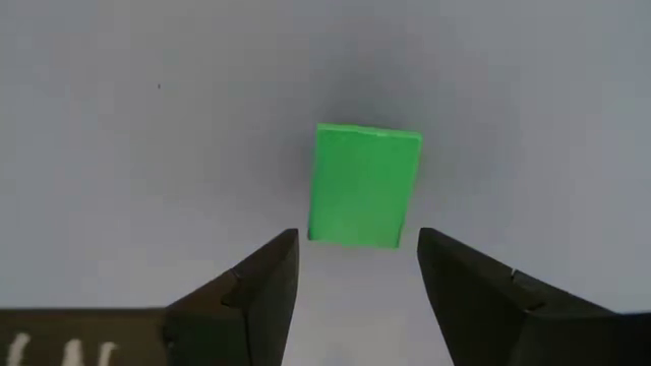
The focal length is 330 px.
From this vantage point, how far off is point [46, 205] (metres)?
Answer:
0.123 metres
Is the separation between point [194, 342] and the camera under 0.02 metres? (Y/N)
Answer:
N
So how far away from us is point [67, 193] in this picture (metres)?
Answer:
0.120 metres
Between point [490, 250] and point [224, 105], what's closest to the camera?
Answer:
point [224, 105]
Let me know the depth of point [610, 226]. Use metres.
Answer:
0.126 metres
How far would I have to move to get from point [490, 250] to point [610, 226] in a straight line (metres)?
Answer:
0.046 metres
